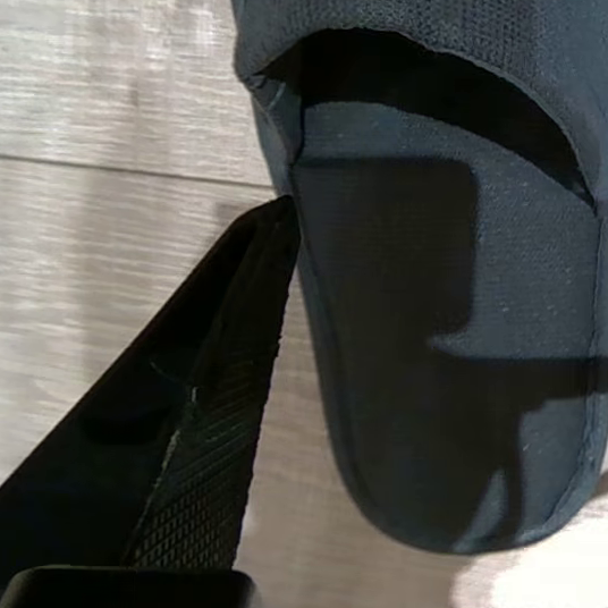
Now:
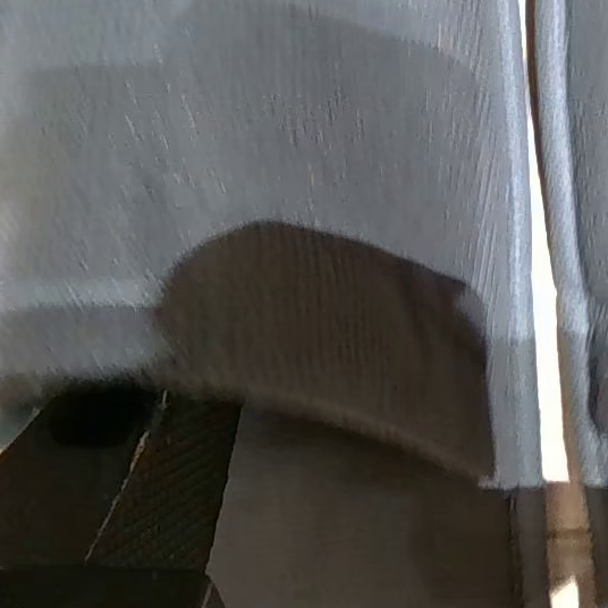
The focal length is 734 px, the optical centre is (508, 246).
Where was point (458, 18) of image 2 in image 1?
out of view
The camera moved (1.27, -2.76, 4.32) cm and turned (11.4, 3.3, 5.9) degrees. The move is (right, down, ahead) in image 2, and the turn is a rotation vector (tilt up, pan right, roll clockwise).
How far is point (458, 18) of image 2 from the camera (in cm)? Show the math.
Match in image 1: out of view, so can't triangulate
Depth by eye ≈ 12.3 cm
